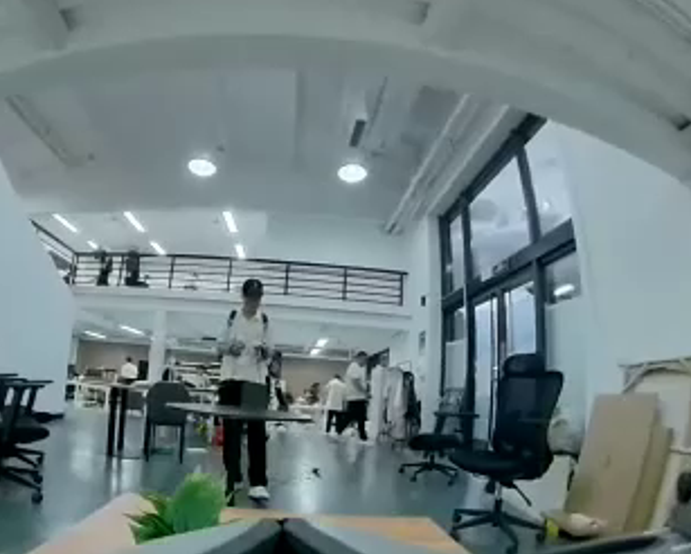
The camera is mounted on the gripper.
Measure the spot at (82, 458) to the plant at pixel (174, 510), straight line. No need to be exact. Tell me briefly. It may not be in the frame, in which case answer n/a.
roughly 3.3 meters
